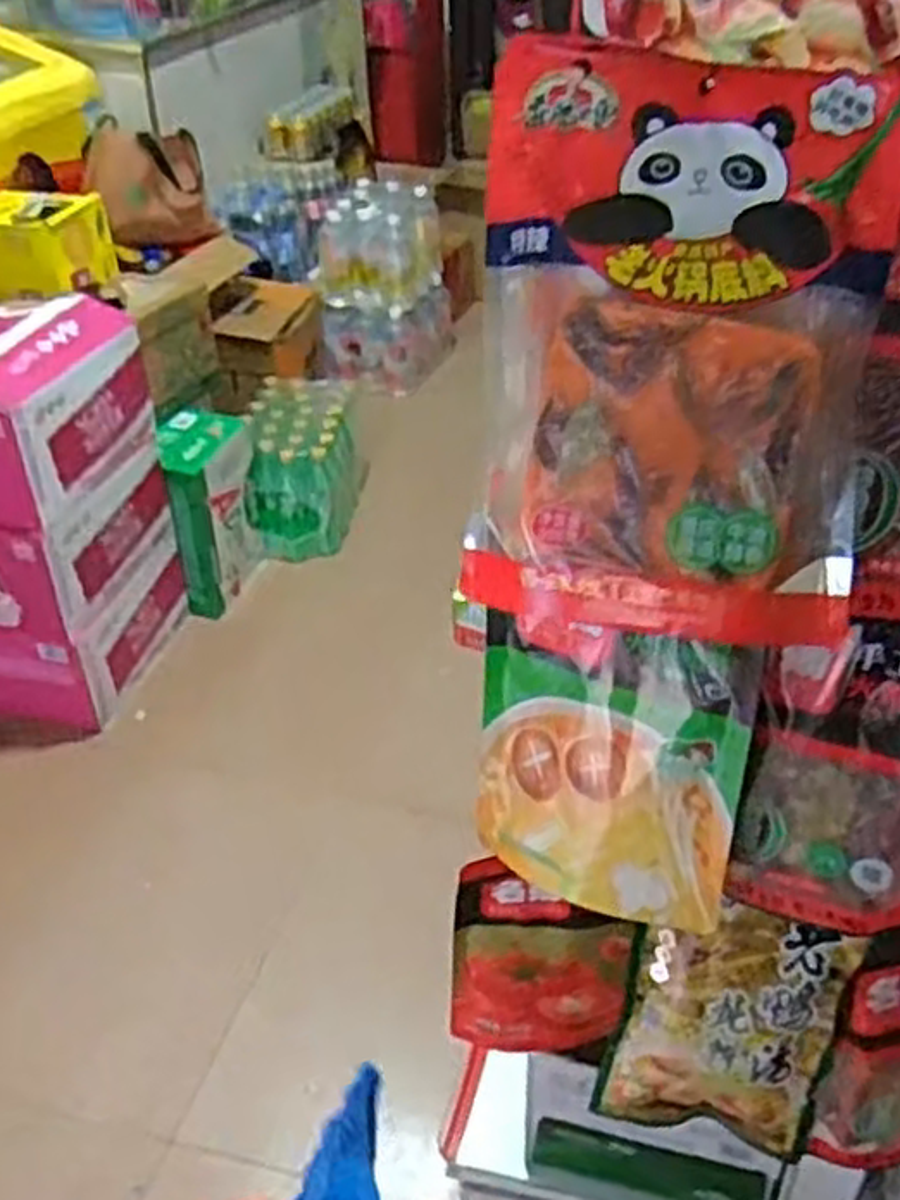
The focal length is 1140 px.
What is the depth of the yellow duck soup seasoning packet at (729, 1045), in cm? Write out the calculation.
Endpoints: (735, 901), (667, 1125)
Actual size: about 17.5 cm
Size in pixels = sqrt((735 - 667)^2 + (1125 - 901)^2) = 234 px
Depth = focal length * actual size / size in pixels = 1140 * 17.5 / 234 = 85.3 cm
